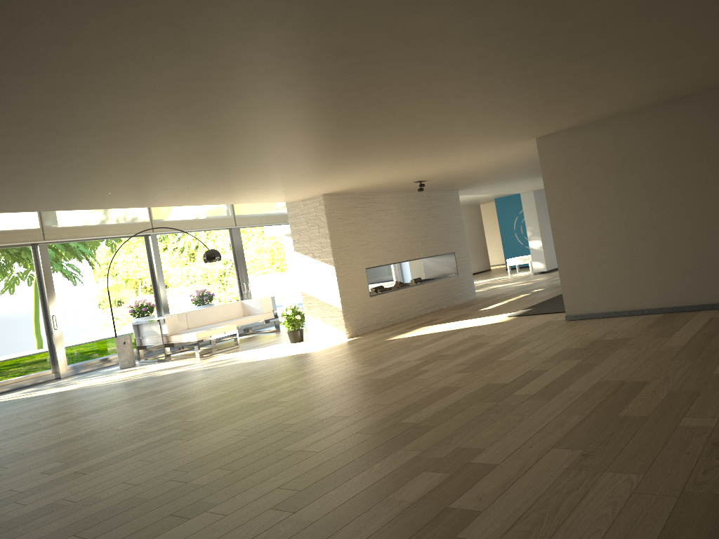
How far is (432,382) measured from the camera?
4.64m

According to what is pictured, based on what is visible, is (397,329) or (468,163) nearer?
(468,163)

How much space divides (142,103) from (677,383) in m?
3.26

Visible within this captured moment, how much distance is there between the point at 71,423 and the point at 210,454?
2476 millimetres

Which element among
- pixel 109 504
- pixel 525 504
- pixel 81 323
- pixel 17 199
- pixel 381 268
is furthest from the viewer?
pixel 381 268

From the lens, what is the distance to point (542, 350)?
5142 millimetres

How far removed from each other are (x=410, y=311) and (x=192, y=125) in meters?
6.23

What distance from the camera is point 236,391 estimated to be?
223 inches

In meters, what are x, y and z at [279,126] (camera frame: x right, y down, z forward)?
(-0.53, -0.90, 4.15)

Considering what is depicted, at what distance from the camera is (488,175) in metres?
9.42

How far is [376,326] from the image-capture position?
28.8 feet

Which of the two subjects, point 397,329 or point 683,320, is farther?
point 397,329

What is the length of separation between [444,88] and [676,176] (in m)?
3.08

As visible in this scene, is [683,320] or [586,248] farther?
[586,248]

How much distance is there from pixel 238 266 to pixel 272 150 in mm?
7599

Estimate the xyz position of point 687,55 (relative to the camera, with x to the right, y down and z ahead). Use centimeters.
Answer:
(216, -136, 410)

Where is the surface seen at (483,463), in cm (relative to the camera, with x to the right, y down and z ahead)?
(55, 89, 275)

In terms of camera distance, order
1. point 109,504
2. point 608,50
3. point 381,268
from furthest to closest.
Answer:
1. point 381,268
2. point 608,50
3. point 109,504

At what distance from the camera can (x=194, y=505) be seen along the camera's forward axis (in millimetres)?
2845

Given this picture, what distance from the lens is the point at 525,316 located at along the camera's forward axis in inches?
293

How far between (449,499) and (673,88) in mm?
4260

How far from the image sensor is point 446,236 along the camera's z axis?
1067 cm

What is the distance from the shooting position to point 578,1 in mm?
2784
